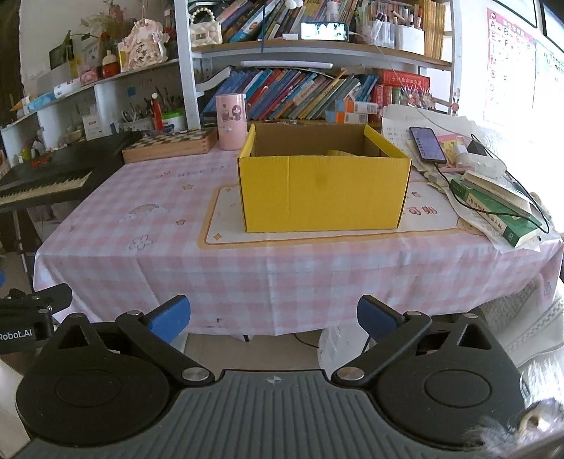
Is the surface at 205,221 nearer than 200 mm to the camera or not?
No
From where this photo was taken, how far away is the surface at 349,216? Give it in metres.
0.372
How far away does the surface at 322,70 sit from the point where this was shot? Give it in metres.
0.779
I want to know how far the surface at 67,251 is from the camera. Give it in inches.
14.7
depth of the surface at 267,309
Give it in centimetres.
41.4
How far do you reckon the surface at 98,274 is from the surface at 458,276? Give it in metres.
0.631
